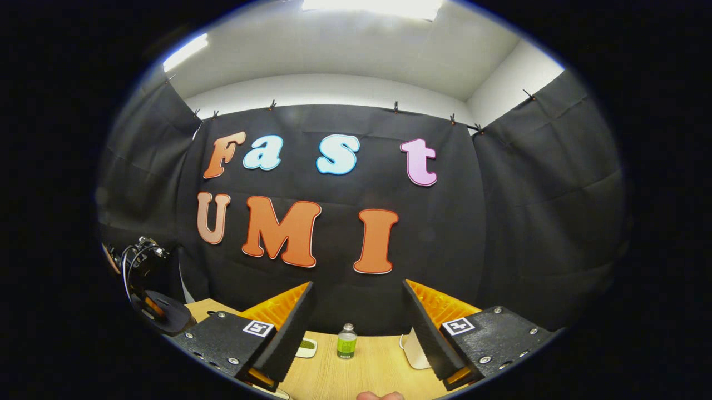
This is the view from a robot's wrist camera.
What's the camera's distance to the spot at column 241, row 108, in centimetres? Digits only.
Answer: 126.9
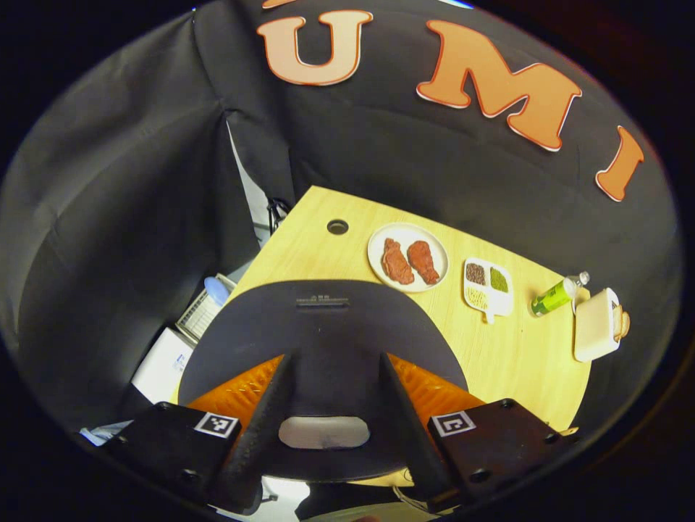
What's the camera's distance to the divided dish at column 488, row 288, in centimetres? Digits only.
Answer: 50.5
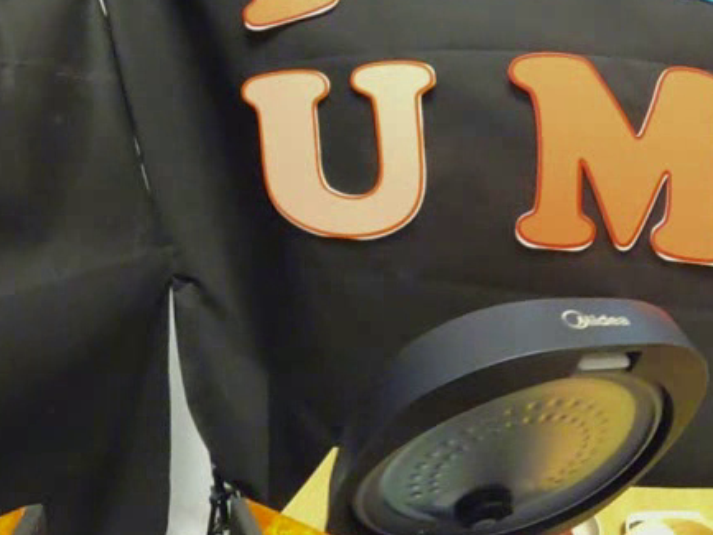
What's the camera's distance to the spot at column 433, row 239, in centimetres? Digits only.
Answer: 81.9
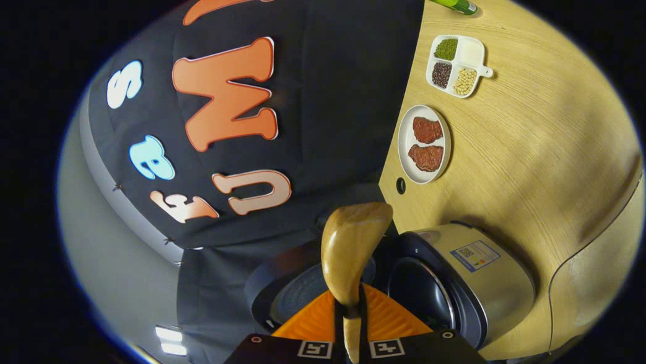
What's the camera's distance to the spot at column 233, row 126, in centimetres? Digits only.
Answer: 54.0
